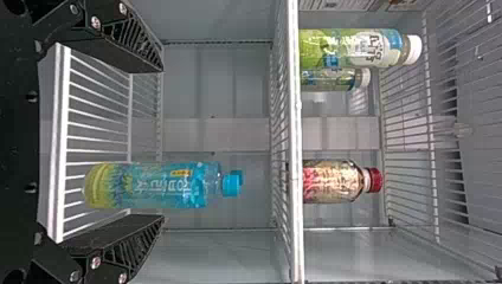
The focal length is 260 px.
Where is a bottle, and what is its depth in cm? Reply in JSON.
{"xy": [122, 186], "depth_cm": 34.0}
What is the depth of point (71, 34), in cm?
11.6
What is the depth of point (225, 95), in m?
0.67
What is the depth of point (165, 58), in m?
0.66
